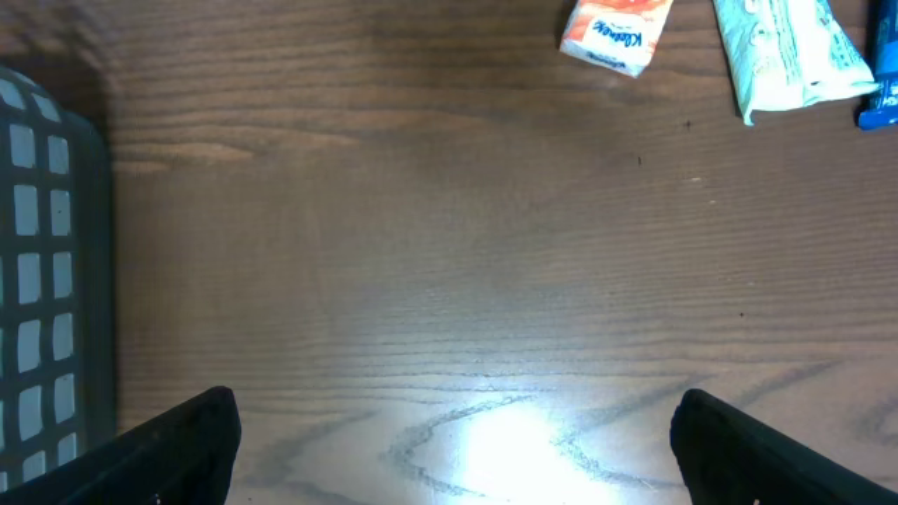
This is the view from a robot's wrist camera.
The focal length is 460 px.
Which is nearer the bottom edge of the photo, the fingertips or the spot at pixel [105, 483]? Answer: the spot at pixel [105, 483]
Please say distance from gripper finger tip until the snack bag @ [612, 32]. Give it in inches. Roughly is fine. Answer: about 10 in
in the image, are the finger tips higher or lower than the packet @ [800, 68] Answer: lower
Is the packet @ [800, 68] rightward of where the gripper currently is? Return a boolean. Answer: true
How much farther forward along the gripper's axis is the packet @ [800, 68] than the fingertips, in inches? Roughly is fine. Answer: about 9 in
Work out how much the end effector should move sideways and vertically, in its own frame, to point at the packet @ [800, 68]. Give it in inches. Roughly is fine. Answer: right: 8 in, up: 2 in
